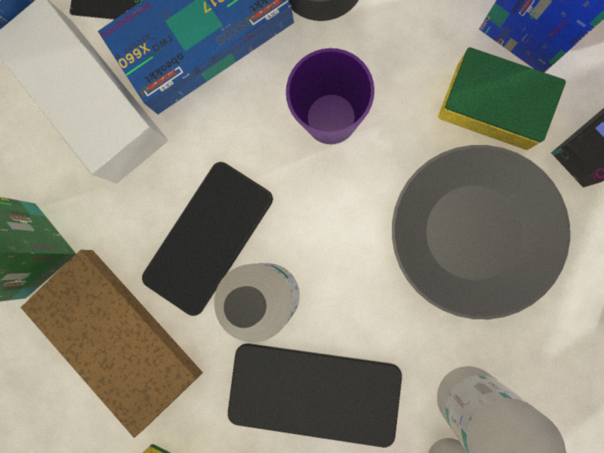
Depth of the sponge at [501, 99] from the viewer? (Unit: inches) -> 18.3 in.
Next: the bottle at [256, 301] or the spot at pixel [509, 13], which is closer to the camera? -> The bottle at [256, 301].
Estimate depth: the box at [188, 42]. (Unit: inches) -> 19.3 in.
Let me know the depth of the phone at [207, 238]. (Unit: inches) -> 20.0 in.
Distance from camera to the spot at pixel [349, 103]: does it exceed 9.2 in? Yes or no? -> Yes.
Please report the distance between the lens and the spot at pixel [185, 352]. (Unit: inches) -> 20.0 in.
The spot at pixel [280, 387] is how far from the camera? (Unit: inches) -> 19.4 in.
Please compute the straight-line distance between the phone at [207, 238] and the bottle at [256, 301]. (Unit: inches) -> 5.8 in.
